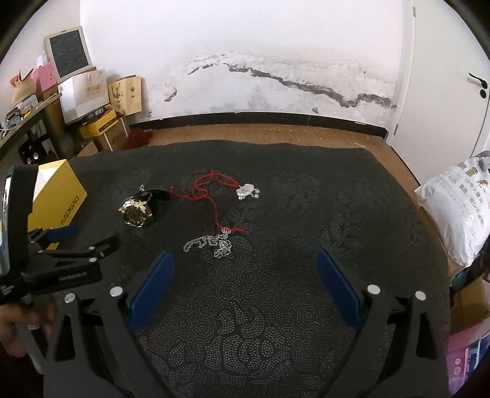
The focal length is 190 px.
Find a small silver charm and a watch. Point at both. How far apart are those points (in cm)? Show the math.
Small silver charm: at (247, 189), depth ≈ 30.6 cm
Watch: at (137, 212), depth ≈ 24.8 cm
Offset across the image ≈ 17.0 cm
Depth offset = 30.6 − 24.8 = 5.8 cm
Distance = √(offset across the image² + depth offset²) = √(17.0² + 5.8²) = 18.0 cm
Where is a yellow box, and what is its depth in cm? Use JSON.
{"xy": [97, 127], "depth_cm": 96.6}
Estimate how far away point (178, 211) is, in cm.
28.7
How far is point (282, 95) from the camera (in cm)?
131.5
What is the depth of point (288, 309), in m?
0.182
